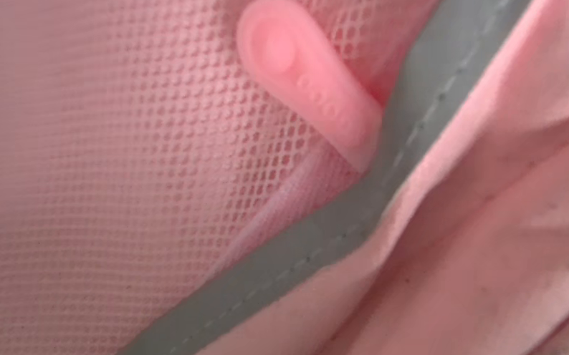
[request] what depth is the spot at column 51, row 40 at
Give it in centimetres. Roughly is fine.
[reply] It's 8 cm away.
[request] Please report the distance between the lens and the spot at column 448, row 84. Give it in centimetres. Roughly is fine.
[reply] The depth is 6 cm.
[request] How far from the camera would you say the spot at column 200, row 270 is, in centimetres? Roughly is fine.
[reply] Close to 10 cm.
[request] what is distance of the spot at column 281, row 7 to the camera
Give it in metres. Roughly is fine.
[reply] It's about 0.07 m away.
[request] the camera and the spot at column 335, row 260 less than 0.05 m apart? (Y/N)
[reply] N
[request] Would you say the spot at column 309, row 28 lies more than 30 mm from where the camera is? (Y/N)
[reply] Y
